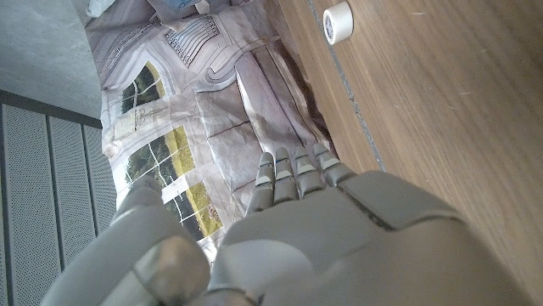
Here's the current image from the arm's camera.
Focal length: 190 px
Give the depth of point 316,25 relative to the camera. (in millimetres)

384 mm.

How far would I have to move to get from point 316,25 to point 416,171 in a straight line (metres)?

0.315 m.

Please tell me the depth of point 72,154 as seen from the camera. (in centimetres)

122.2 cm.

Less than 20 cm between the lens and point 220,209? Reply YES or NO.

NO.

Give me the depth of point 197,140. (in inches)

23.7 in.

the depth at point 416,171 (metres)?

0.220 m.

